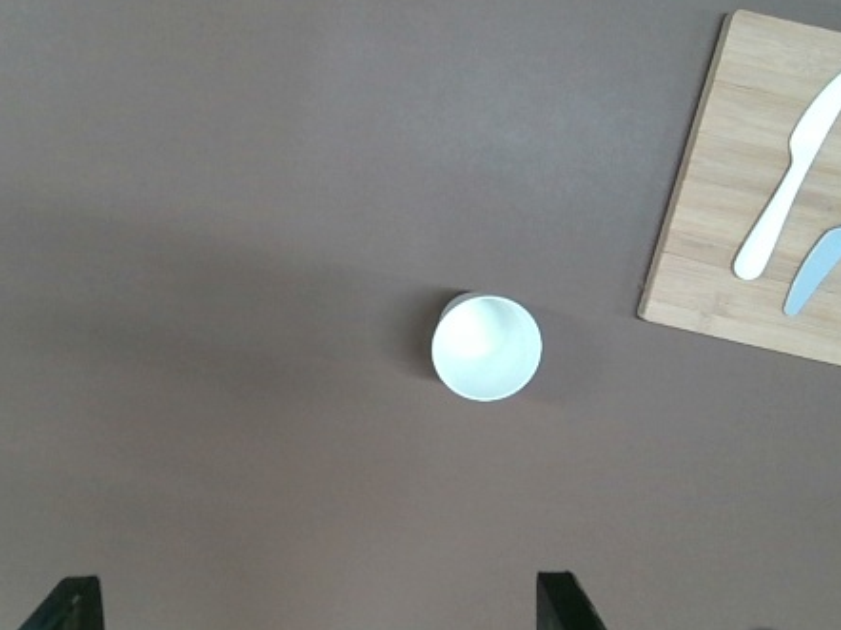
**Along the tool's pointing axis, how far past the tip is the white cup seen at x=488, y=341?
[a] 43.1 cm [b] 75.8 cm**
a

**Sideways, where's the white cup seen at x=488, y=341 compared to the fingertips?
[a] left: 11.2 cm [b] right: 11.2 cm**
b

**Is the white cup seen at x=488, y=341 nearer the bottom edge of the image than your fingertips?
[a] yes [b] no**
b

